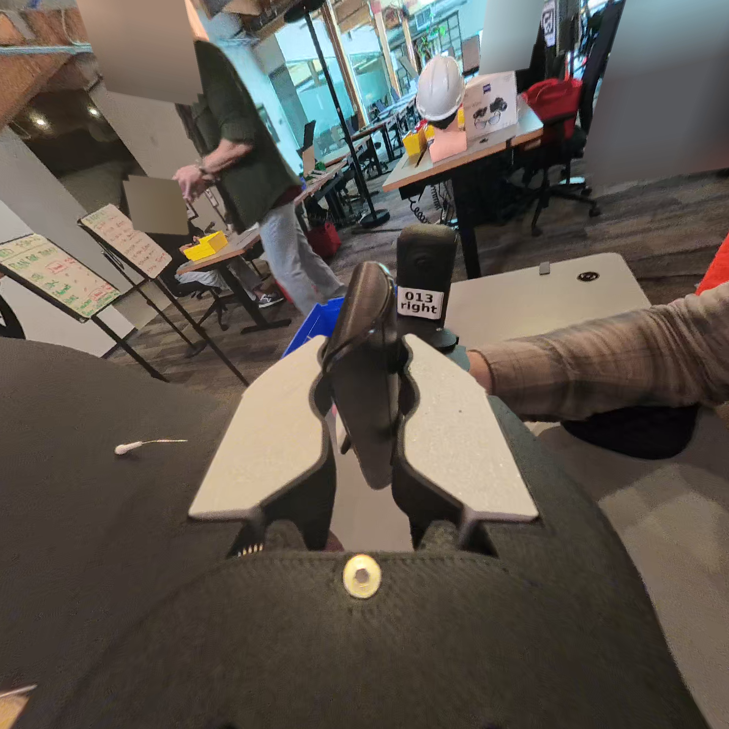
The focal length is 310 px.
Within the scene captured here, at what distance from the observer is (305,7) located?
8.573 ft

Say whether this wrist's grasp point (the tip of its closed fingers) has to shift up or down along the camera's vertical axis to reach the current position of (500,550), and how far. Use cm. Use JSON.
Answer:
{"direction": "down", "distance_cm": 4.4}

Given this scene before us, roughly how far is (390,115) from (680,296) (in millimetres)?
5235

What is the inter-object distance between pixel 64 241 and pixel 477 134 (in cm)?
650.1

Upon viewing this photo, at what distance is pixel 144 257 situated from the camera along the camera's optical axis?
1434 mm

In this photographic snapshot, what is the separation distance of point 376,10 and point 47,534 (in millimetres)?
7500

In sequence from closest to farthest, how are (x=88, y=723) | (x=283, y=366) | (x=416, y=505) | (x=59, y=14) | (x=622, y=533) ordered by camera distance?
(x=88, y=723) → (x=416, y=505) → (x=283, y=366) → (x=622, y=533) → (x=59, y=14)

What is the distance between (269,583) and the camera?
4.8 cm

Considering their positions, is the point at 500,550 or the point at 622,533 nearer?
the point at 500,550

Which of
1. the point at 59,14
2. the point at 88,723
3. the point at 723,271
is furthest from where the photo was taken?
the point at 59,14

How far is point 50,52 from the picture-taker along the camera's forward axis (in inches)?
135.39

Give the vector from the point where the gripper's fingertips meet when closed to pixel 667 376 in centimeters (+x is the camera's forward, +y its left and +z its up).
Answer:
(17.4, -31.3, -2.2)

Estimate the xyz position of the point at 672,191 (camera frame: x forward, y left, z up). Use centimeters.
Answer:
(196.4, -197.9, 111.3)

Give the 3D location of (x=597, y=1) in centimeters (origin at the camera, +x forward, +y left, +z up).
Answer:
(363.3, -276.7, 431.0)

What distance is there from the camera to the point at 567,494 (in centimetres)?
6.5

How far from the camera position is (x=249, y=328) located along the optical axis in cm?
287.2

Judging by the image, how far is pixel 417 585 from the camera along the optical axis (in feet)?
0.157

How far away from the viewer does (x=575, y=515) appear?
6.2cm

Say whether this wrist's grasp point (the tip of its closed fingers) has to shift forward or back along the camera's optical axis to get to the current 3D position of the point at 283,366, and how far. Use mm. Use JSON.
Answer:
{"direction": "back", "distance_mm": 37}

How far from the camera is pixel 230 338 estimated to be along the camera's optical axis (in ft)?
9.698

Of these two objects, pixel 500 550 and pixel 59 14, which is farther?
pixel 59 14

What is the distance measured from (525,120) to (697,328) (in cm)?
173.0

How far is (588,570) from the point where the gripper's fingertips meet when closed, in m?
0.108

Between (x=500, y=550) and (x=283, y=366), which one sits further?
(x=283, y=366)

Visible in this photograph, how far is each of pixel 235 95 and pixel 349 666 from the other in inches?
72.80

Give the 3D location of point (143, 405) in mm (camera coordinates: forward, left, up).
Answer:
(385, 278, -51)

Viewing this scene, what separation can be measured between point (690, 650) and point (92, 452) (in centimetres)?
57.7
